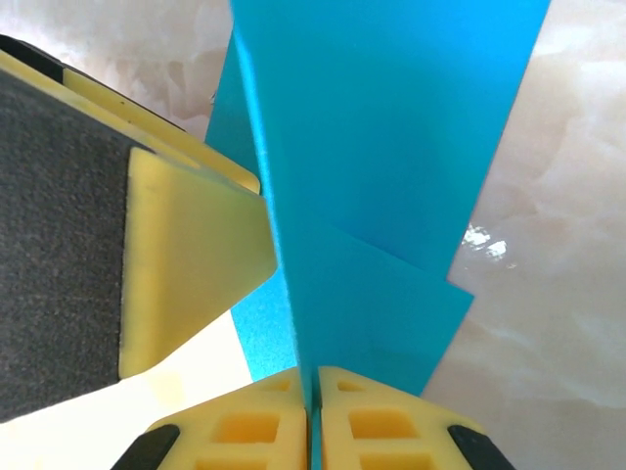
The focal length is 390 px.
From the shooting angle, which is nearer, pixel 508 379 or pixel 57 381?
pixel 57 381

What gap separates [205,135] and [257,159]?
0.03 metres

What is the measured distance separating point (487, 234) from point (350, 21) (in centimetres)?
7.0

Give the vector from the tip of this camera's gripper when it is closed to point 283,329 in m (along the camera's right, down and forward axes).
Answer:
(-0.010, -0.007, 0.029)

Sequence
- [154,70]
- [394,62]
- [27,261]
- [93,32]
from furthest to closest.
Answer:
1. [93,32]
2. [154,70]
3. [394,62]
4. [27,261]

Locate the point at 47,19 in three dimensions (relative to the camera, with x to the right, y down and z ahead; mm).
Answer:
(-141, -117, 203)

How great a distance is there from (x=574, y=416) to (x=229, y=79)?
0.452ft

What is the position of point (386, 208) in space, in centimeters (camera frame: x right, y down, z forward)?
(2.0, -0.8, 10.4)

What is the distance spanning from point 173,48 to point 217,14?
0.03 metres

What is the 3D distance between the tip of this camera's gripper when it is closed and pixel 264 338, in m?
0.04

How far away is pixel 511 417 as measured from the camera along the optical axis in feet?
0.29

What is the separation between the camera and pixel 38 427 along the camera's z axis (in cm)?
20.4

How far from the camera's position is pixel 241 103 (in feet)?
0.43

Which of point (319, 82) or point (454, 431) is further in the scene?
point (319, 82)

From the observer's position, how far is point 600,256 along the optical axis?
81 mm

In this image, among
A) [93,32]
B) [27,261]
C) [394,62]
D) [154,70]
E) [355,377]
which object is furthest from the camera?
[93,32]

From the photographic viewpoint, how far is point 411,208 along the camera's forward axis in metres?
0.10

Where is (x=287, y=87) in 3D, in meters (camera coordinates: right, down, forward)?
(-0.008, -0.046, 0.118)

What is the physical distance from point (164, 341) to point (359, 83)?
84 mm

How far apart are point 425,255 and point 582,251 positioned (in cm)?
3.4

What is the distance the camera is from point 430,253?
0.323 ft

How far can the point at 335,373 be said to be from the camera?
0.08 metres

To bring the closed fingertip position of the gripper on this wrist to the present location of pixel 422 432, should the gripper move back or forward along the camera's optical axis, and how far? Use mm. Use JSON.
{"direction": "back", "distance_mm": 32}

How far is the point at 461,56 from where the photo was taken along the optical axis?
95 millimetres

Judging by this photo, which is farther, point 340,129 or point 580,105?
point 340,129

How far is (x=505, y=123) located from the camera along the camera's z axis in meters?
0.09

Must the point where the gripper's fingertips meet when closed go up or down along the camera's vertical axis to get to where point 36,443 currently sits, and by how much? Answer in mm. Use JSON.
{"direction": "down", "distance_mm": 74}
